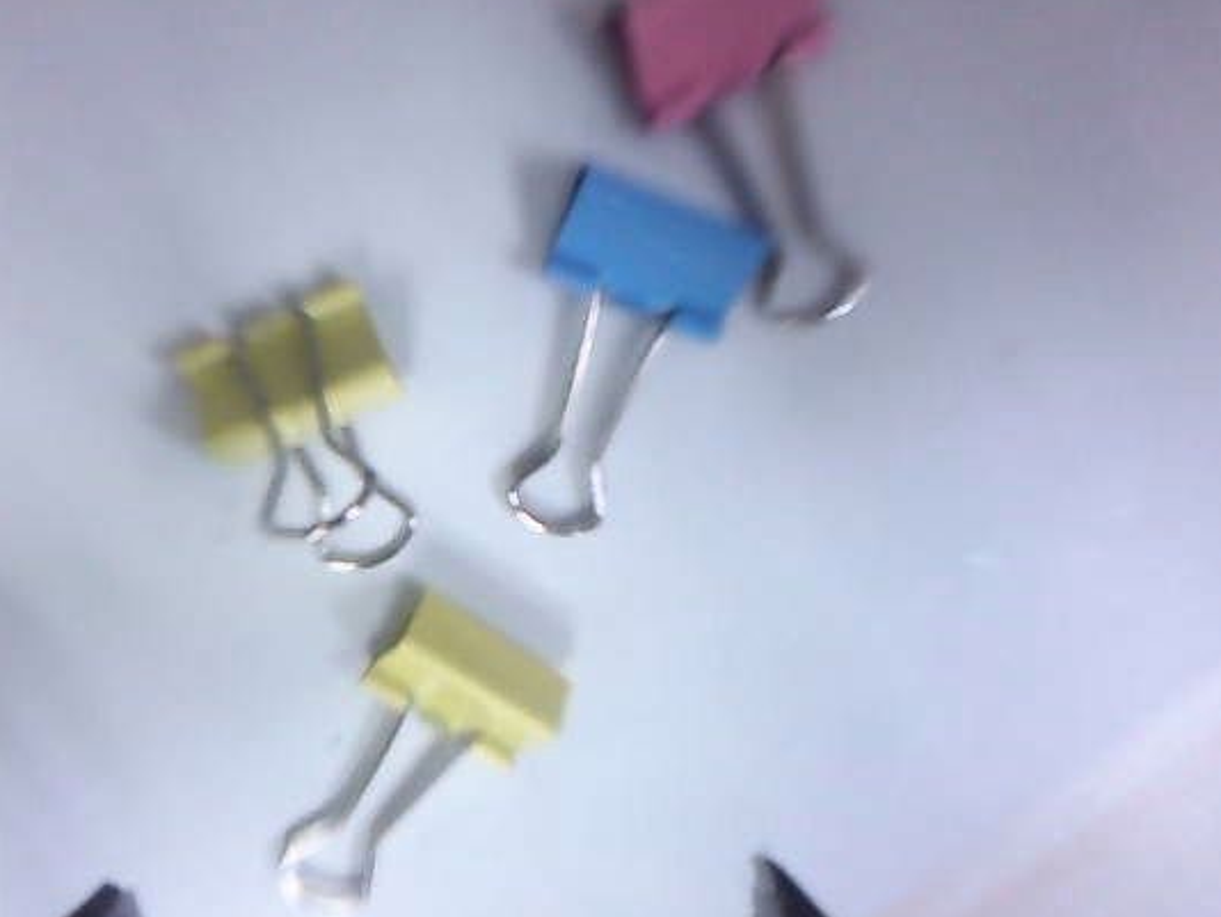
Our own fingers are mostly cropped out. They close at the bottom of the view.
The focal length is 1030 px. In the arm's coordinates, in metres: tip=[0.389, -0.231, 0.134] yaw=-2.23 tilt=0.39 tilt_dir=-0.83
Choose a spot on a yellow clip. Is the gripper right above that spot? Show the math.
Yellow clip: at (490, 700)
Going straight down, the gripper lands at: (451, 708)
Offset right in the image ~ 0.006 m
Offset up in the image ~ 0.001 m
Image right, in the arm's axes = (cos(yaw), sin(yaw)) = (cos(-2.23), sin(-2.23)) = (-0.612, -0.790)
Image up, in the arm's axes = (-sin(yaw), cos(yaw)) = (0.790, -0.612)
Move = offset right * image right + offset up * image up = 0.006 * (-0.612, -0.790) + 0.001 * (0.790, -0.612) = (-0.003, -0.005) m
Target = tip + move = (0.389, -0.231) + (-0.003, -0.005) = (0.386, -0.236) m
Distance to move = sqrt((-0.003)**2 + (-0.005)**2) = 0.006 m
Lined up (within 0.02 m)? 0.006 < 0.02, so yes
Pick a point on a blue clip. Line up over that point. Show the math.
Blue clip: at (664, 257)
Going straight down, the gripper lands at: (451, 708)
Offset right in the image ~ 0.026 m
Offset up in the image ~ 0.063 m
Image right, in the arm's axes = (cos(yaw), sin(yaw)) = (cos(-2.23), sin(-2.23)) = (-0.612, -0.790)
Image up, in the arm's axes = (-sin(yaw), cos(yaw)) = (0.790, -0.612)
Move = offset right * image right + offset up * image up = 0.026 * (-0.612, -0.790) + 0.063 * (0.790, -0.612) = (0.034, -0.059) m
Target = tip + move = (0.389, -0.231) + (0.034, -0.059) = (0.423, -0.290) m
Distance to move = sqrt(0.034**2 + (-0.059)**2) = 0.068 m
Lined up already (within 0.02 m)? 0.068 >= 0.02, so no
